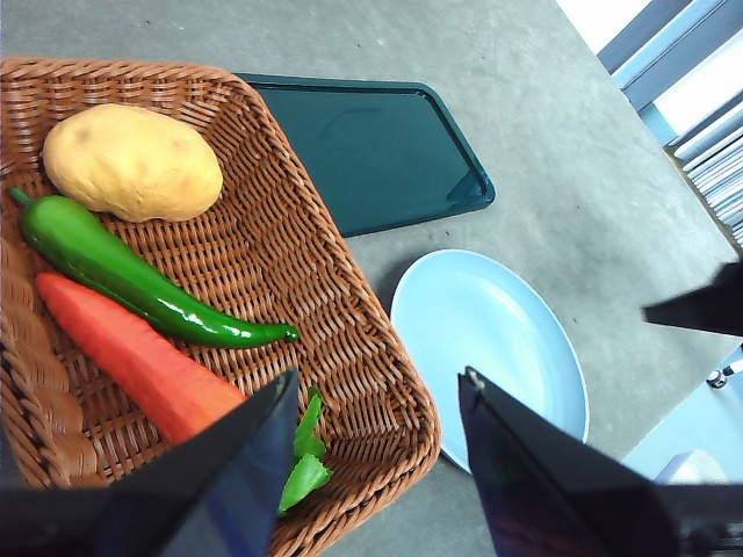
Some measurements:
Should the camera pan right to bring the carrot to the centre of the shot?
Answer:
No.
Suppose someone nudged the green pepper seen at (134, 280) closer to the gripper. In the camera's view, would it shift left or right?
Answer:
Right.
